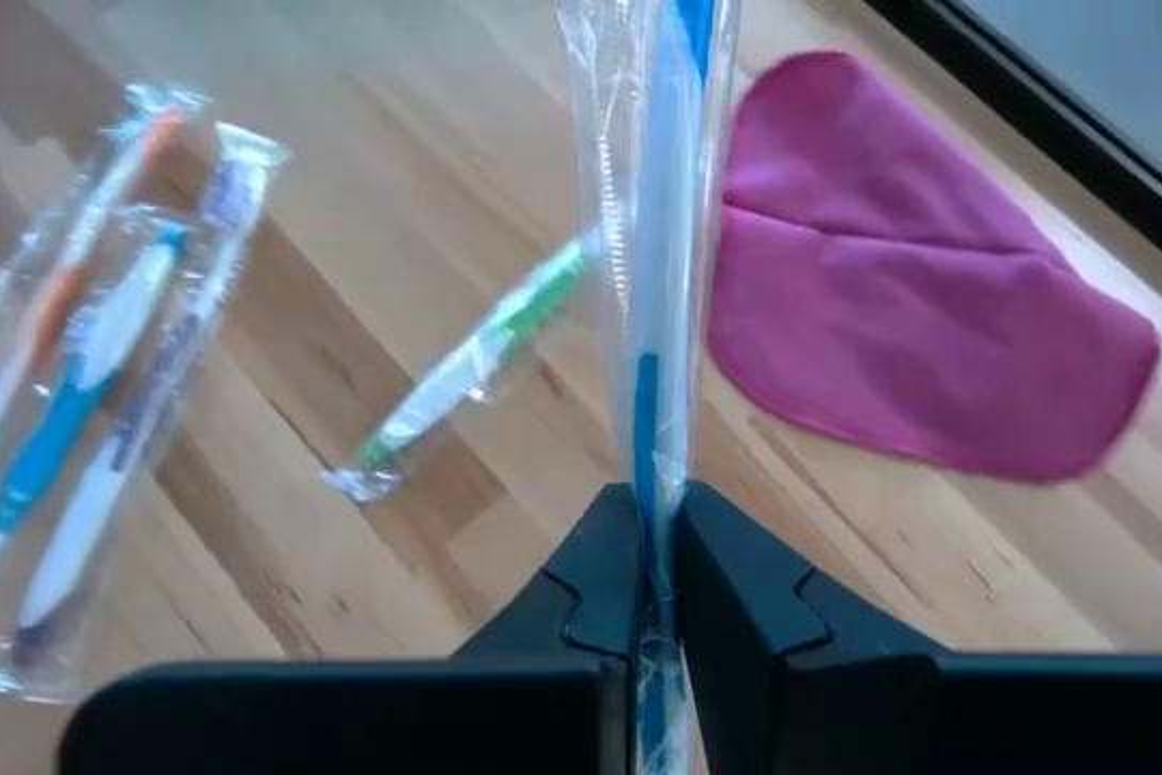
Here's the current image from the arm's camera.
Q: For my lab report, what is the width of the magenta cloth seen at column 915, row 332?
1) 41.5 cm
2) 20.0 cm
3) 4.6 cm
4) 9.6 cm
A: 2) 20.0 cm
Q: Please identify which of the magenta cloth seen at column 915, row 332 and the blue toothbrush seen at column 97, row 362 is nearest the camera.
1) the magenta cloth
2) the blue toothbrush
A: 2) the blue toothbrush
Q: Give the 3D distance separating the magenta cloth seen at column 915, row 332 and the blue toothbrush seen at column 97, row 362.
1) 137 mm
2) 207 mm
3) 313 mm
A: 3) 313 mm
